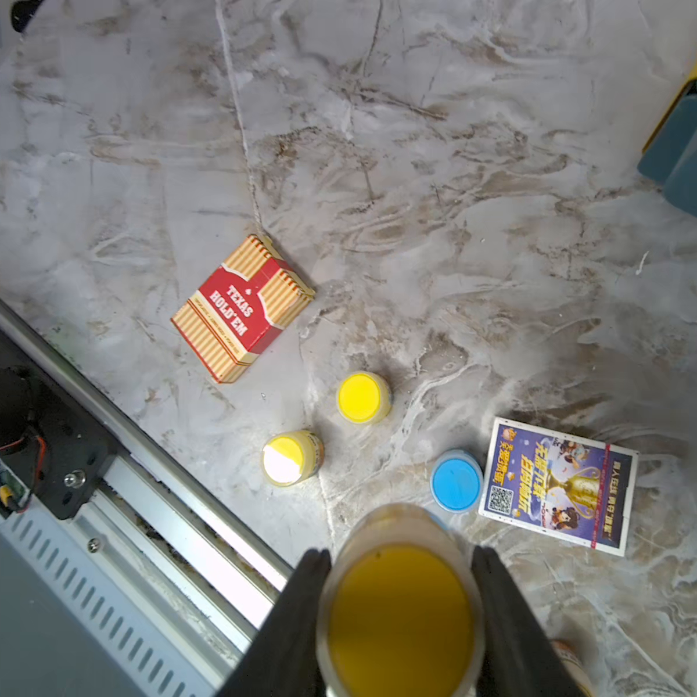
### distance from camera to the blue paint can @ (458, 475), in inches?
9.5 inches.

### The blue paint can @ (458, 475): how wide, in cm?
3.2 centimetres.

